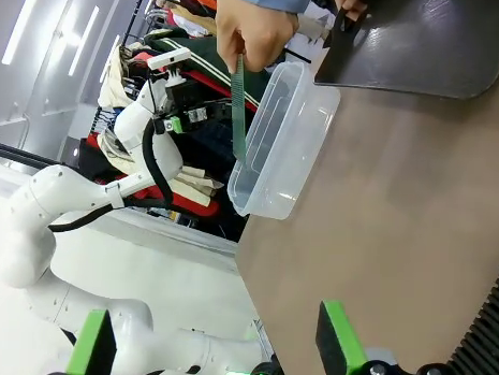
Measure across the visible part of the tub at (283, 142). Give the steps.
Real size ≈ 29.6 cm
Edges: (253, 214), (313, 71)
Size in the image = √((313 - 253)² + (214 - 71)²) = 155 px
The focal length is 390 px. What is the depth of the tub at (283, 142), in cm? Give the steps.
Depth = focal length × real size / size in the image = 390 × 29.6 / 155 = 74.5 cm
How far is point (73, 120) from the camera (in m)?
6.518
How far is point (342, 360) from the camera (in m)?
0.106
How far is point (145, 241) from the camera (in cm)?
205.2
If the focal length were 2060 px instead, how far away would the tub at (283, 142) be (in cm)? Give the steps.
Depth = focal length × real size / size in the image = 2060 × 29.6 / 155 = 393.4 cm
